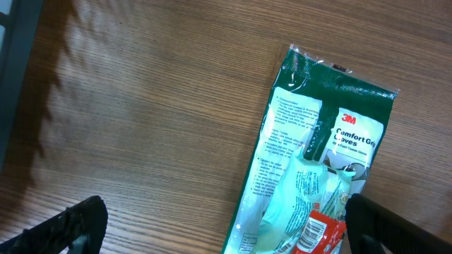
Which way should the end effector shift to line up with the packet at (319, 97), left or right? Right
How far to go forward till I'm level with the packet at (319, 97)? 6.4 in
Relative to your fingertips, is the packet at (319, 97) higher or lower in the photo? Higher
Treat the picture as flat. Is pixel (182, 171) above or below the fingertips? Above
